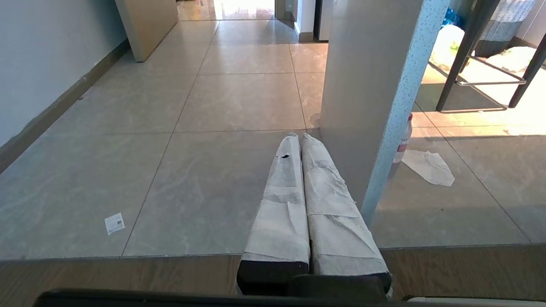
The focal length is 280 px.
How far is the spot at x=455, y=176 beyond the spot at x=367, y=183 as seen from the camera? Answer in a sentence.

It's 39 centimeters deeper.

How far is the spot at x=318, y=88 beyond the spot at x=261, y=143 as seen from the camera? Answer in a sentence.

It's 39 centimeters deeper.

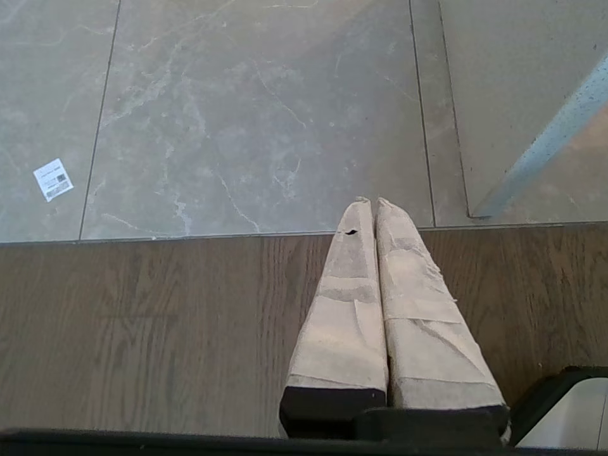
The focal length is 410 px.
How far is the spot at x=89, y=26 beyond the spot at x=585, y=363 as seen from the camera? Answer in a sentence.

It's 30 centimeters deeper.

